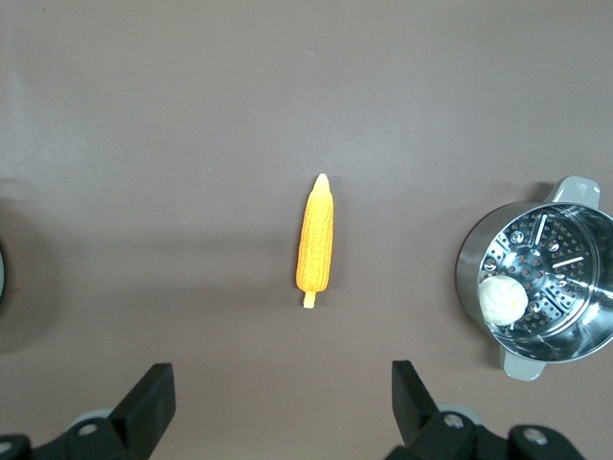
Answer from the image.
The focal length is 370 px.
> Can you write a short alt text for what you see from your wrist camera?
A yellow ear of corn lies on a plain greyish surface, with a metal pot holding a white round item to its right and dark gripper fingers at the bottom.
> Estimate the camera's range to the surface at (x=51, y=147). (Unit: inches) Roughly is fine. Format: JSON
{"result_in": 23}
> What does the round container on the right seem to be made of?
It seems to be made of shiny metal, with pale handles that look like plastic.
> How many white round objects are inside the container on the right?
There is one white round object inside it.
